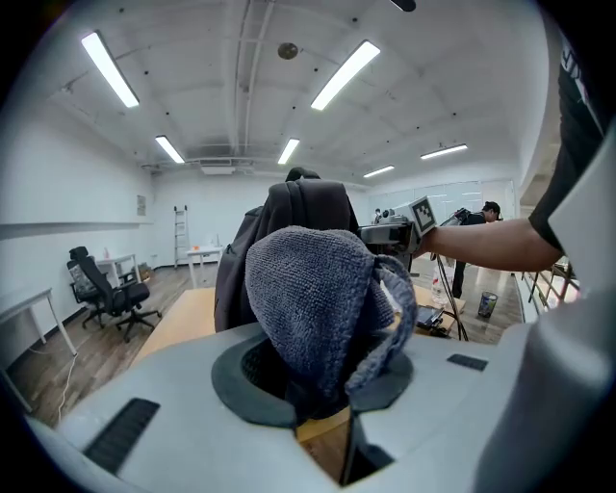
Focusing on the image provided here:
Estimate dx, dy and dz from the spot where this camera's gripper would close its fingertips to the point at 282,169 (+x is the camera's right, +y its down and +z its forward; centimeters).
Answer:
(-86.1, -255.5, 430.5)

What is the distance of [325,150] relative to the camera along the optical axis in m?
4.374

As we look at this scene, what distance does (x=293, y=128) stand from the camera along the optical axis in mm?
3156

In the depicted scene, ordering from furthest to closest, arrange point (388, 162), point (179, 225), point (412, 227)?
point (388, 162)
point (179, 225)
point (412, 227)

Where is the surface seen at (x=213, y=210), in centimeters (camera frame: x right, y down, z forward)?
(-293.8, -110.5, 396.0)

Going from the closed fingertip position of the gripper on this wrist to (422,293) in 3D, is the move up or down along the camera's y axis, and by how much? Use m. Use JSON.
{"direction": "down", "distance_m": 0.185}

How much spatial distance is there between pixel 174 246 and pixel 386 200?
7.494 meters

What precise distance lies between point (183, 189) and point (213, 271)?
9.032 ft

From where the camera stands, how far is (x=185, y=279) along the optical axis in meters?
2.778

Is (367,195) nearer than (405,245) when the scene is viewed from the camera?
No

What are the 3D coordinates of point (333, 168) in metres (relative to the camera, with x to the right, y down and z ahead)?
(0.910, -2.859, 4.907)

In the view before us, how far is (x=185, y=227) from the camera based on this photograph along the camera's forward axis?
363.1 centimetres

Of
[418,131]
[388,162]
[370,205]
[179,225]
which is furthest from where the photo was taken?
[370,205]

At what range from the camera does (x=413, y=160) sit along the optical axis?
408.4 cm

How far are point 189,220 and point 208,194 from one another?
974mm

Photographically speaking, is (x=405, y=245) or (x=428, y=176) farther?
(x=428, y=176)

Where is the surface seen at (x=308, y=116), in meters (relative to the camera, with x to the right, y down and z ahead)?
(-0.002, -3.033, 2.721)

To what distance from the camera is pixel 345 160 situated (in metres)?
5.024

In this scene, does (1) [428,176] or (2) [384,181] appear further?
(2) [384,181]

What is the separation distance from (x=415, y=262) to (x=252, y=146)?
607.4 cm

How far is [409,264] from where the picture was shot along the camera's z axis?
0.844 feet

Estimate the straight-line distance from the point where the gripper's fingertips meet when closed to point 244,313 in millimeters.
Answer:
122

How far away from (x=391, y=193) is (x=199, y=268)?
6.966 m

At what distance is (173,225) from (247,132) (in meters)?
3.449

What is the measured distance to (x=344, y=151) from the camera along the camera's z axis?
442.0 cm

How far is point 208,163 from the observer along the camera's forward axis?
3.300 metres

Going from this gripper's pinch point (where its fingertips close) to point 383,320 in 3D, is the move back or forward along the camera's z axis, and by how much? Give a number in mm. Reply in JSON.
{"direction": "back", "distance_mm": 39}
